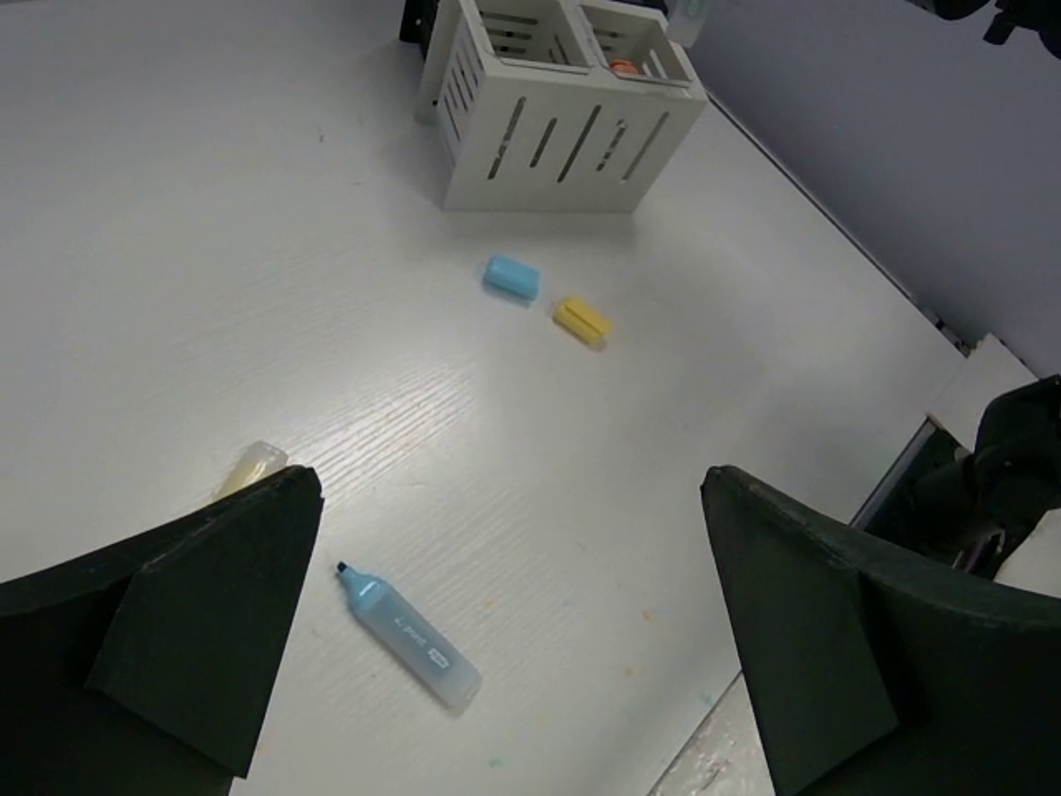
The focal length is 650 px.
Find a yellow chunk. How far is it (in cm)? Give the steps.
Position in the image: (572, 314)
Edges: (558, 303), (605, 337)
Size in pixels = √((605 - 558)² + (337 - 303)²) = 58 px
Real size ≈ 4.5 cm
Distance = focal length · real size / size in pixels = 650 · 4.5 / 58 = 50.4 cm
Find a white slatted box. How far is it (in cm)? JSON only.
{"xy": [547, 131], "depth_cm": 48.1}
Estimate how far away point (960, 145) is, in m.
0.653
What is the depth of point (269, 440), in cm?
38.6
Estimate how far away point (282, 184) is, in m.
0.478
